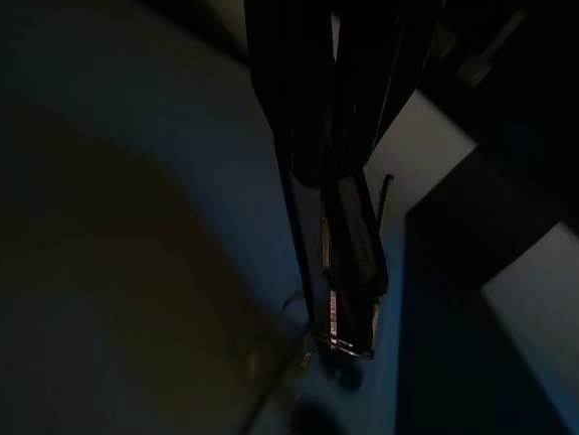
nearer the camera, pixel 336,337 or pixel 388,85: pixel 388,85
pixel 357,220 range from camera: 11 cm
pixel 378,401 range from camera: 21 cm
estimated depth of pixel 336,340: 12 cm
